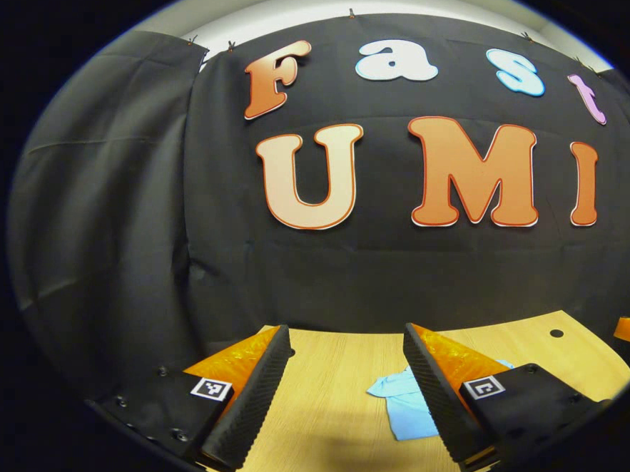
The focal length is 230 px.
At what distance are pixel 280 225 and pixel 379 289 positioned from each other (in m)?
0.320

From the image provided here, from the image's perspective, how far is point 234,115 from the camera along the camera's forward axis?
2.011ft

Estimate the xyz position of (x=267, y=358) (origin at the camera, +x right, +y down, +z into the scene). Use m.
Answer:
(-0.027, 0.071, 0.100)

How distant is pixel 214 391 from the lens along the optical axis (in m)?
0.062

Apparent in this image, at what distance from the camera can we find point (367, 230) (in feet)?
1.717

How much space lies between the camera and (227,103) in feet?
1.978

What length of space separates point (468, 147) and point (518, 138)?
6.19 inches

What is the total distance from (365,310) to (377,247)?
19.7 centimetres

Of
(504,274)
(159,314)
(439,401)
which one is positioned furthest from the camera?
(159,314)

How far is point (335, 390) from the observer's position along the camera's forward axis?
0.447m

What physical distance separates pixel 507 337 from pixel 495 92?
0.766 m

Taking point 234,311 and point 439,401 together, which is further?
point 234,311

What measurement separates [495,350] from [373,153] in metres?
0.652

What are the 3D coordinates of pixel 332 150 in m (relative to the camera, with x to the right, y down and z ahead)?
(0.037, -0.232, 0.505)

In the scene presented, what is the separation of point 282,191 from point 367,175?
0.728ft

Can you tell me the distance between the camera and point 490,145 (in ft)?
1.221

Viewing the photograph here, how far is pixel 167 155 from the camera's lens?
577 mm

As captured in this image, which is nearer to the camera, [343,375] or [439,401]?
[439,401]

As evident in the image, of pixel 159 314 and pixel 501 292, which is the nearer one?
pixel 501 292

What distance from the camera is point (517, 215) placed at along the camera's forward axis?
1.238 feet

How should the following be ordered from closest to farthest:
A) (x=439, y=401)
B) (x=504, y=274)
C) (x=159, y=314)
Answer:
1. (x=439, y=401)
2. (x=504, y=274)
3. (x=159, y=314)

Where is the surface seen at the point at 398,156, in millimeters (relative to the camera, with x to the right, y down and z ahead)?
(184, -207, 463)

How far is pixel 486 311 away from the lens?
1.480 feet
